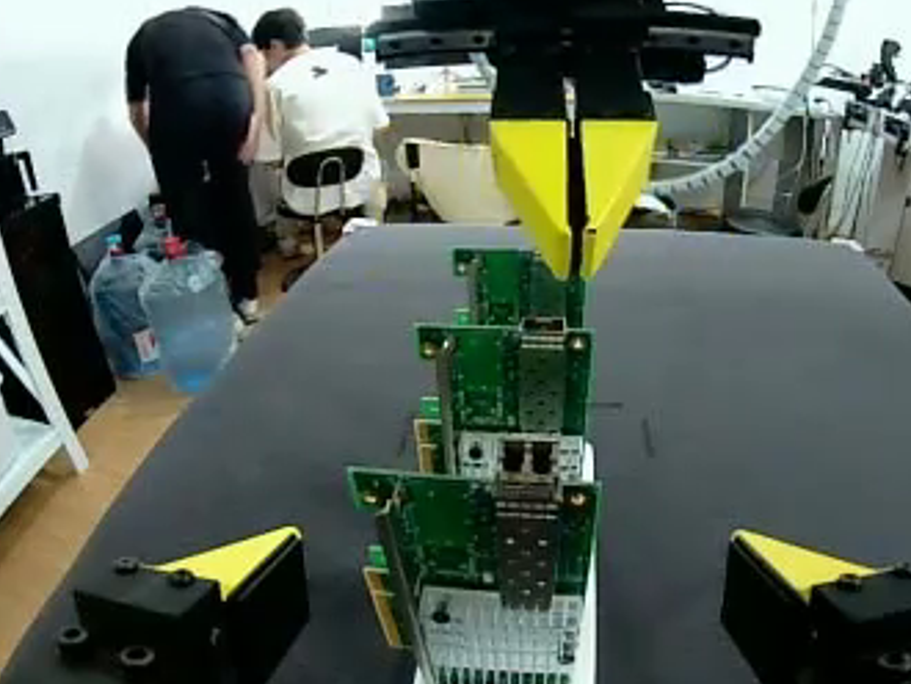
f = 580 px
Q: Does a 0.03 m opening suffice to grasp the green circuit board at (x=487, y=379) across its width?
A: no
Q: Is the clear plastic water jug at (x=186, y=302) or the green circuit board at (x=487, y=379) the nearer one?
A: the green circuit board
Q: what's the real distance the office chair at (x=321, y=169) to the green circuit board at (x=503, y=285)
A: 2.050 m
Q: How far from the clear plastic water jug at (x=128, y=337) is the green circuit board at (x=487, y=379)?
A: 1.971 m
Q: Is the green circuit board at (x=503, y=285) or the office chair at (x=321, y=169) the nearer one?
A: the green circuit board
